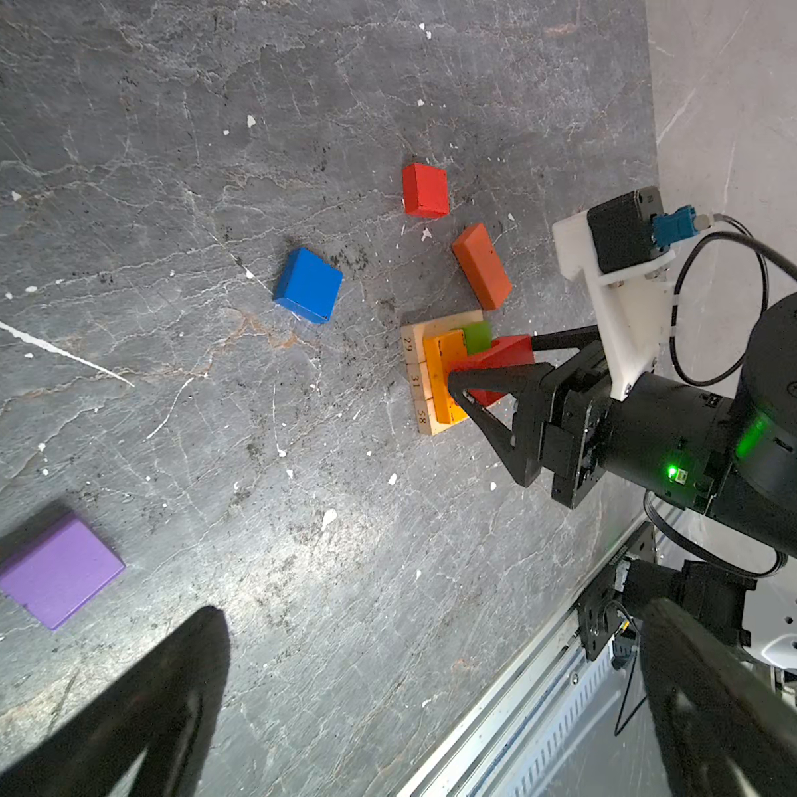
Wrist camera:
**Q: in the gripper frame, how should the end effector translate to align with the red cube at (426, 200)?**
Aligning the claw with the red cube at (426, 200) in the gripper's own frame takes 0.3 centimeters to the left and 5.1 centimeters up.

**tcp to the red cube at (426, 200) along the approach axis, how far**
Only counting the approach direction, the red cube at (426, 200) is forward of the fingertip plane by 26.9 centimeters.

